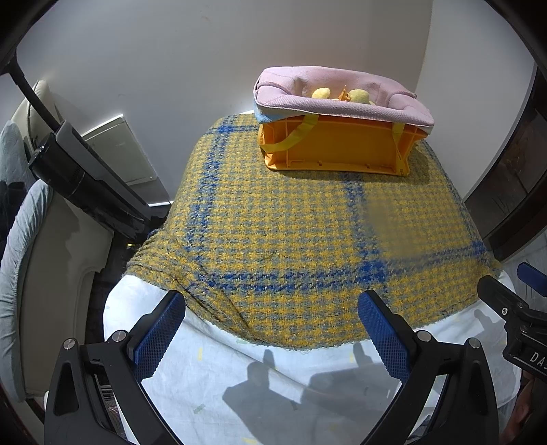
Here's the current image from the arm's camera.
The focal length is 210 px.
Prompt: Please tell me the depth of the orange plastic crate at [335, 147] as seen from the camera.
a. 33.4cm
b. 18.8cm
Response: a

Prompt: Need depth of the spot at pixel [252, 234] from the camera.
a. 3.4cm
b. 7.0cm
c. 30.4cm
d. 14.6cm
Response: c

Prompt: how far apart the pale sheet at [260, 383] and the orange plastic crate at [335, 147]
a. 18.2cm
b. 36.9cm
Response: b

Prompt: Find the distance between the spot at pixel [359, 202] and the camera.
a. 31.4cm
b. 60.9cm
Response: a

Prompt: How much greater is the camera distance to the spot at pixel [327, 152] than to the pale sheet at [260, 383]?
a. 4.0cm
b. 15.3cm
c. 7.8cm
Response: b

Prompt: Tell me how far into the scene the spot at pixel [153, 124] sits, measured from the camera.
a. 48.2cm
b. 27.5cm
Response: a

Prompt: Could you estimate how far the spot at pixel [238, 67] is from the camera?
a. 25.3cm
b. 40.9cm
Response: b

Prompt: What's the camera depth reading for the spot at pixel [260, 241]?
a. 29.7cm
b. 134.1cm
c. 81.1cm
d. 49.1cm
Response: a

